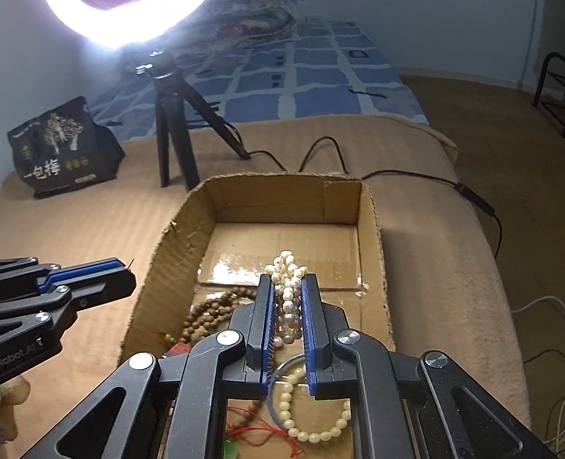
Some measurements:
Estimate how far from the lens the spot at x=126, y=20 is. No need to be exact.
7 inches
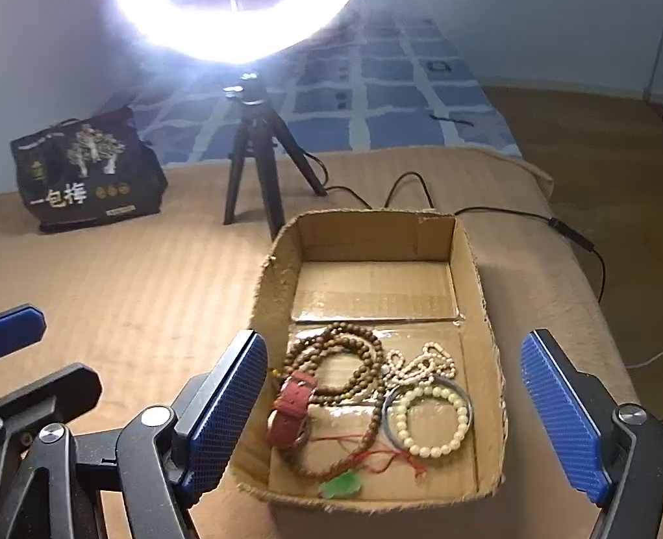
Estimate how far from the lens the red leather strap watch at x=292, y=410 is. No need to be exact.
10 inches
